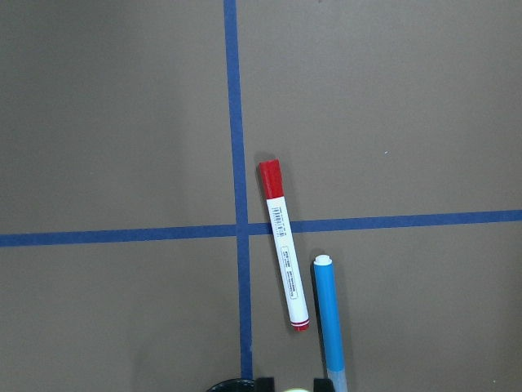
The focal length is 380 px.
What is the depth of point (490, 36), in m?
0.323
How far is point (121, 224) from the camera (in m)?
0.306
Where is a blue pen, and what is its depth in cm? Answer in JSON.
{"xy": [329, 314], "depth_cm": 31.3}
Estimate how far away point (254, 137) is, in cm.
31.1
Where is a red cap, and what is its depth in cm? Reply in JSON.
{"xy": [272, 180], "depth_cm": 30.2}
